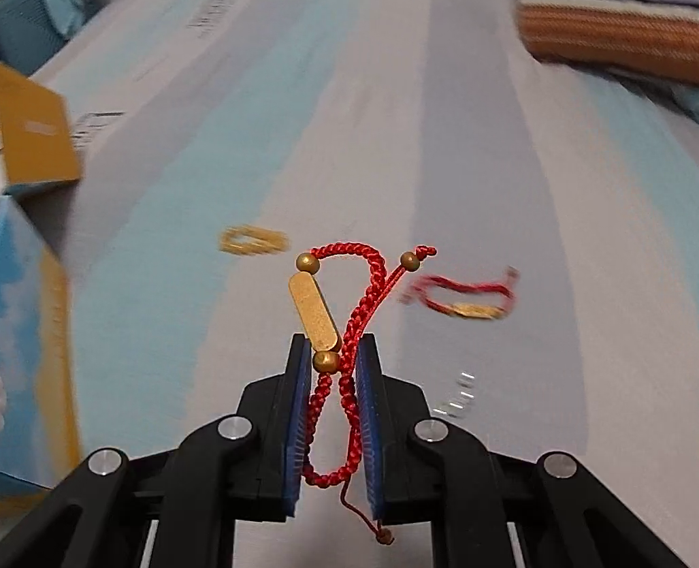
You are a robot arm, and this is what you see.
Input: How much distance separates the camera from the bed at (529, 210)? Reply in plain English.
Output: I'd say 15.6 inches.
Input: Which one is more distant from the lens: the point at (52, 285) or the point at (628, 467)? Reply in plain English.
Output: The point at (52, 285) is further away.
Input: I'd like the distance from the camera to the point at (124, 274). Reply in plain English.
Output: The camera is 14.1 inches from the point at (124, 274).
Input: Is it the point at (333, 292) or the point at (36, 534) that's closer to the camera? Reply in plain English.
Output: The point at (36, 534) is closer to the camera.
Input: What distance is the point at (266, 45) from the camera at? Reply in plain English.
Output: Maybe 27.5 inches.
Input: I'm wondering how far the bed at (529, 210) is from the point at (36, 534). Reply in plain English.
Output: The distance is about 17.2 inches.
Input: depth of the point at (49, 505)
Reply in plain English.
Output: Somewhere near 2.0 inches.
